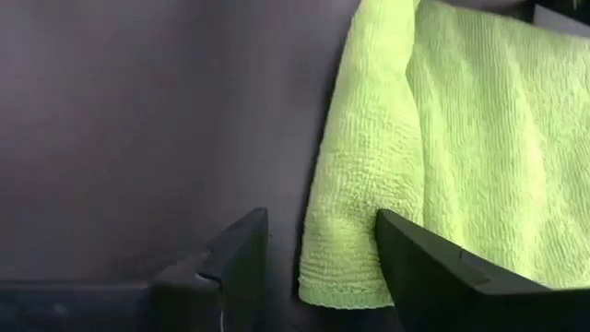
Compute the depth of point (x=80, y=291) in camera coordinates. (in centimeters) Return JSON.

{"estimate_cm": 3.4}

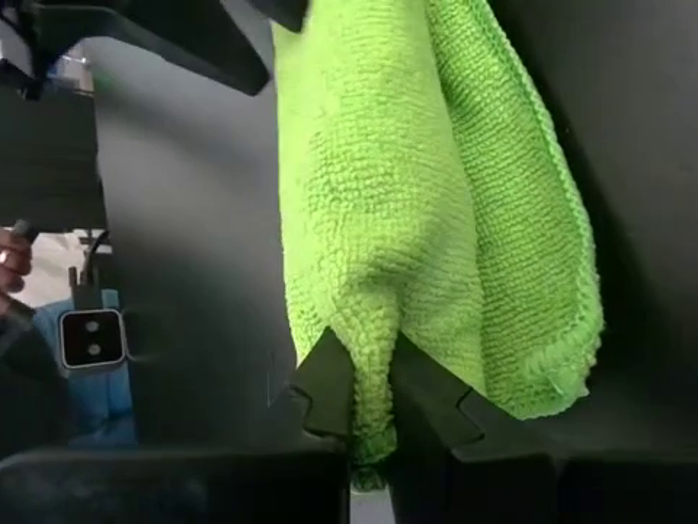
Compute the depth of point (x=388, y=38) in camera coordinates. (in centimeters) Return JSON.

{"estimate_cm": 11.5}

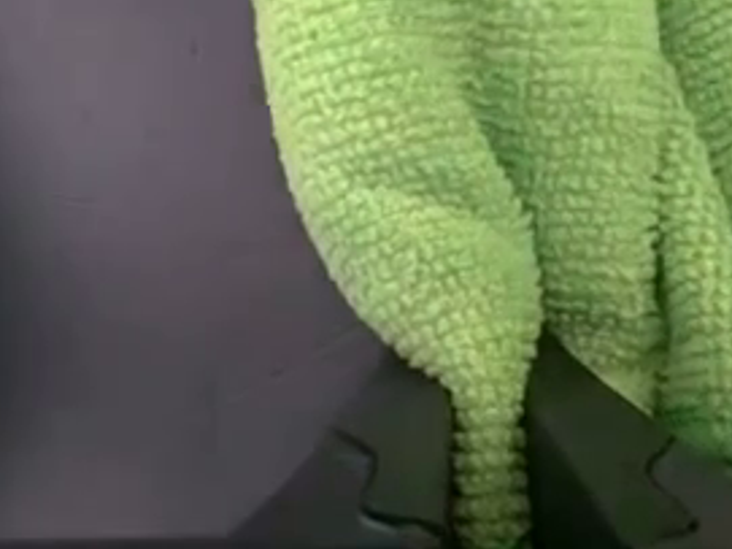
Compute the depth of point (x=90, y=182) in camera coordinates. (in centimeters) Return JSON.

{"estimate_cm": 15.6}

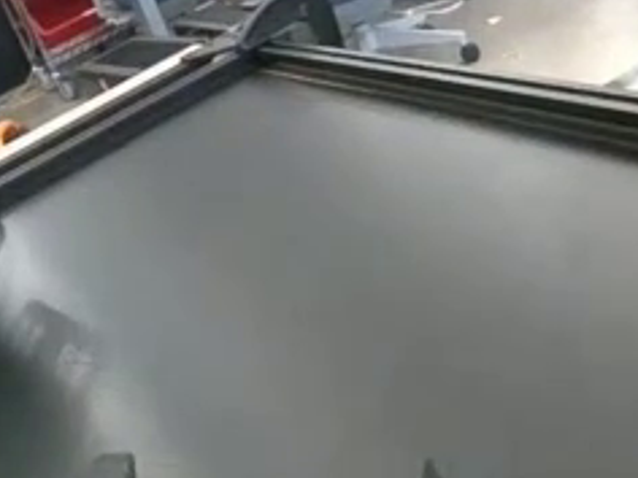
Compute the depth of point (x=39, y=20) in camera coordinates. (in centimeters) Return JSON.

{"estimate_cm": 419.7}

